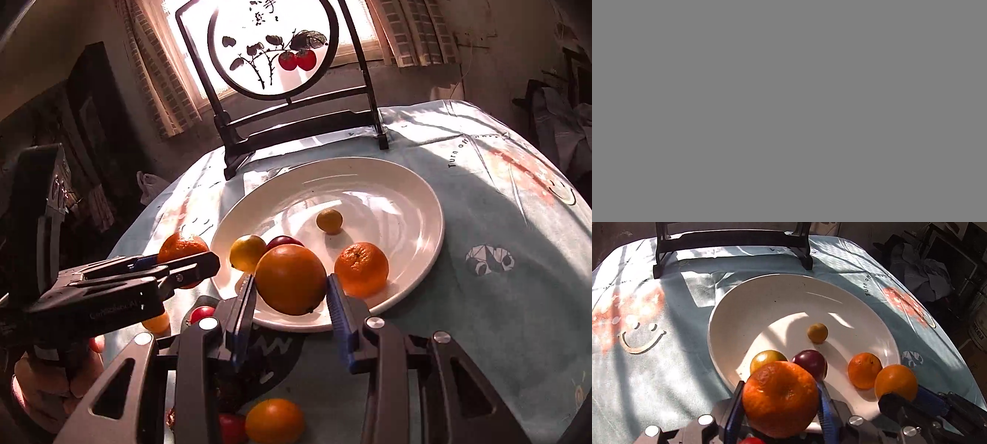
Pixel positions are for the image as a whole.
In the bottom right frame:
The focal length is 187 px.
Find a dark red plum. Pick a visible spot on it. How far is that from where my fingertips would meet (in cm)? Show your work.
Where the fingertips would meet: pixel (780, 386), depth ≈ 13.1 cm
Dark red plum: pixel (810, 361), depth ≈ 18.8 cm
Ahead = object depth − fingertip depth = 18.8 − 13.1 = 5.7 cm
Right of the fingertips ≈ 3.1 cm
Down from the fingertips ≈ -1.1 cm
Straight-line distance = √(ahead² + right² + down²) = √(5.7² + 3.1² + (-1.1)²) = 6.6 cm
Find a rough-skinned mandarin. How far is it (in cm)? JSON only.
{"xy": [780, 398], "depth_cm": 9.1}
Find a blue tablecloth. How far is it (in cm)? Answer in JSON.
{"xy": [628, 372], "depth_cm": 17.2}
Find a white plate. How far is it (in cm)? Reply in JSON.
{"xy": [731, 315], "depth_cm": 24.1}
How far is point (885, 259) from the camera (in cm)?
97.0
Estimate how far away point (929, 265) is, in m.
0.898
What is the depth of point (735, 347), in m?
0.219
